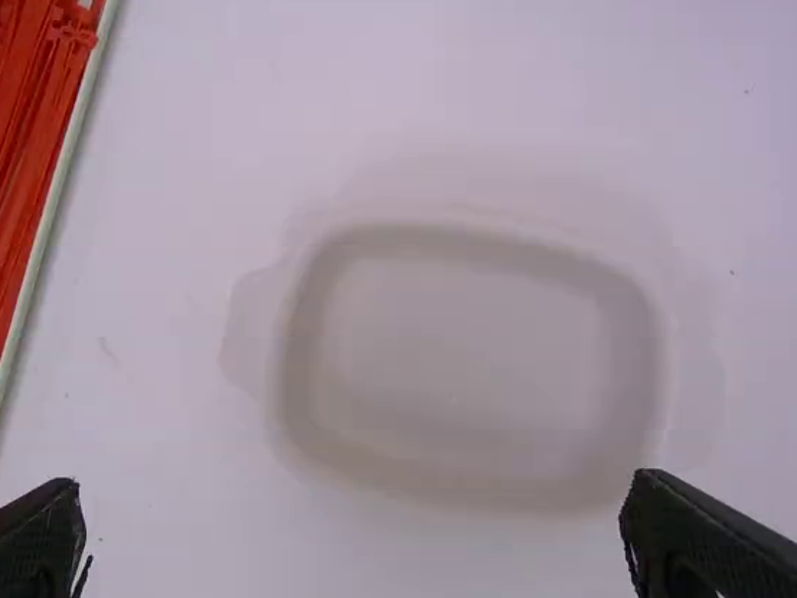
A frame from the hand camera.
Question: Tell me whether the jaws would still fall short of the empty container at <467, 365> once pushed 10 centimeters along their axis. Yes or no?
Answer: Yes

Question: Tell me the sideways offset of the empty container at <467, 365> relative to the end effector.
Answer: Right 6.1 centimeters

